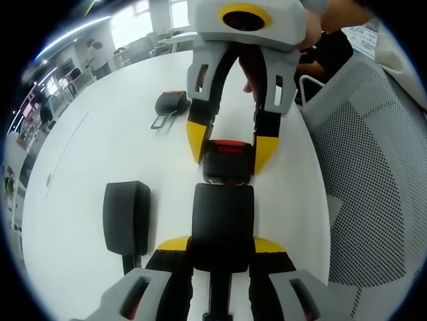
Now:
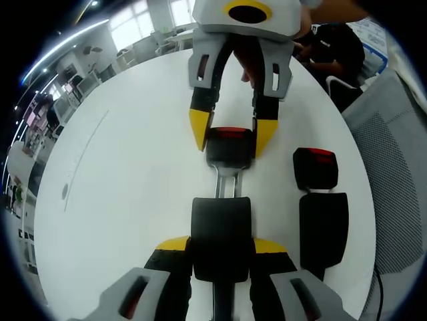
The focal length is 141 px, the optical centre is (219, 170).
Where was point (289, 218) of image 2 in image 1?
[192, 209]
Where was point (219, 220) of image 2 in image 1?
moved
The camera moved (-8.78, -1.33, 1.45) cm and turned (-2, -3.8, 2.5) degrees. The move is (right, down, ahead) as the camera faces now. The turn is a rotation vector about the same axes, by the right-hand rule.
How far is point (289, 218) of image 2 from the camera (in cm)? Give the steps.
Match in image 1: (192, 209)
Lens distortion: too large to triangulate
Depth ~ 12.5 cm
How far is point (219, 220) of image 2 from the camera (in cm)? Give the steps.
Match in image 1: it moved, so can't triangulate
Depth ~ 10.1 cm
